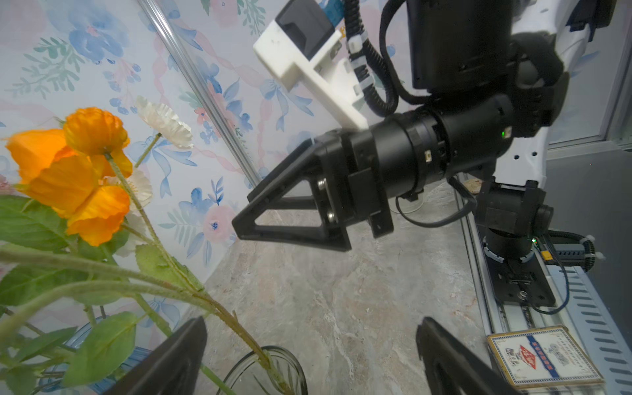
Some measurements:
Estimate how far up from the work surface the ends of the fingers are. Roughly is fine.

33 centimeters

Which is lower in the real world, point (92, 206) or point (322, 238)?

point (322, 238)

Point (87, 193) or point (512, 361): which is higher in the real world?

point (87, 193)

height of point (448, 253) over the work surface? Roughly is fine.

0 centimeters

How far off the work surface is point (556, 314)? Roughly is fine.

0 centimeters

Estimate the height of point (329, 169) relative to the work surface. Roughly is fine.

36 centimeters

